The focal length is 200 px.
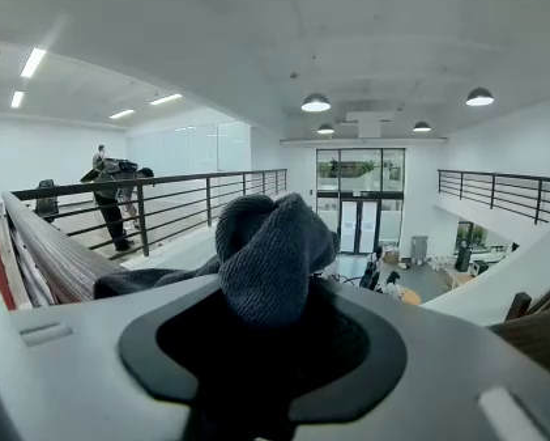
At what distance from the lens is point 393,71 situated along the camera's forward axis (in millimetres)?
3211

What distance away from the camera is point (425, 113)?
5.07 meters

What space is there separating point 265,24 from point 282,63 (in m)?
1.19

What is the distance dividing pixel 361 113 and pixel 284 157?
325.4cm

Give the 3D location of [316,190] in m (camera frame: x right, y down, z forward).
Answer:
(1.585, -1.108, 7.286)

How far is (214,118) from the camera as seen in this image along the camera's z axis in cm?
451.4

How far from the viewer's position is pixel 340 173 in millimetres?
6944

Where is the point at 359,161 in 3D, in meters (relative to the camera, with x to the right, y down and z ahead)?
(3.135, -2.067, 6.669)

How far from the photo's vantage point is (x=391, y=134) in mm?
5733

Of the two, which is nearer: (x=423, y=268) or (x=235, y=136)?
(x=235, y=136)

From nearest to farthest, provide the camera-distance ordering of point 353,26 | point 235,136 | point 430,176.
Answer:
point 353,26, point 235,136, point 430,176

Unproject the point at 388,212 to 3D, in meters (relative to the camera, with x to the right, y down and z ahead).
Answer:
(4.294, -0.180, 6.943)

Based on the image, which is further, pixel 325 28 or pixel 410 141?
pixel 410 141

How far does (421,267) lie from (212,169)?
25.978 ft

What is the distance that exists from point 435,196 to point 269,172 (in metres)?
5.99

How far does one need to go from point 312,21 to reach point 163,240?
394.3cm

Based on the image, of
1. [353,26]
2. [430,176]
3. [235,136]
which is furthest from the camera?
[430,176]

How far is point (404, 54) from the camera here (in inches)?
101.13

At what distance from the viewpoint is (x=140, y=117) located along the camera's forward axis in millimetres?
5055

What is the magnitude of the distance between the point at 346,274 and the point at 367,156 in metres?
4.19

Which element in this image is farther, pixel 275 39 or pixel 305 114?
pixel 305 114

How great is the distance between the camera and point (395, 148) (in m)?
6.24

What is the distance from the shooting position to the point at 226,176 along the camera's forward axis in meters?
3.35
